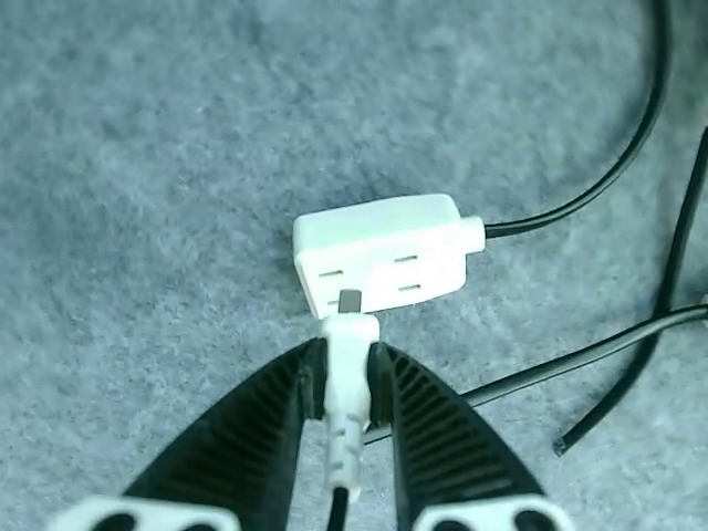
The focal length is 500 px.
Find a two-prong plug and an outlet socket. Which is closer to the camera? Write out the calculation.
Two-prong plug: at (346, 388), depth ≈ 11.9 cm
Outlet socket: at (382, 256), depth ≈ 14.2 cm
Compare the depths: 11.9 < 14.2
Answer: two-prong plug
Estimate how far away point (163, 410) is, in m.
0.181
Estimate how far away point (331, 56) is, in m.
0.147
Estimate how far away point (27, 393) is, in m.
0.178
